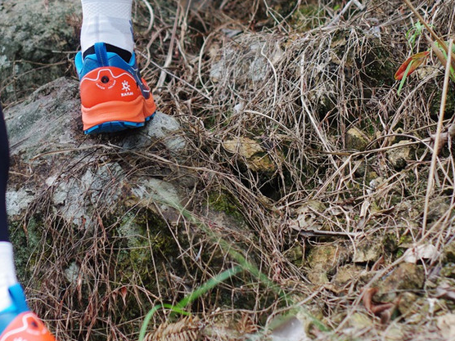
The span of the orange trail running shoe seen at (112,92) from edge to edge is 95 millimeters.
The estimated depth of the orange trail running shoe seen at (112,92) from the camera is 1130 millimeters.
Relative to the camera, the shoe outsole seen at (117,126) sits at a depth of 1143 millimeters.
